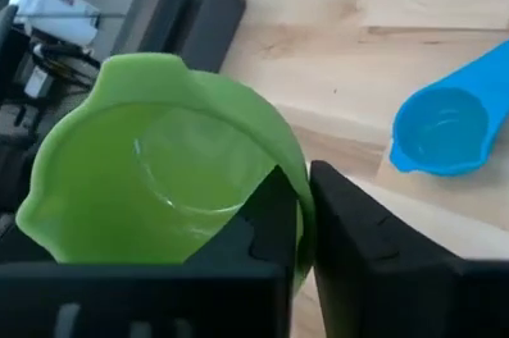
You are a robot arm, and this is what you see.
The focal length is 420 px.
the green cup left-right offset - 4.2 cm left
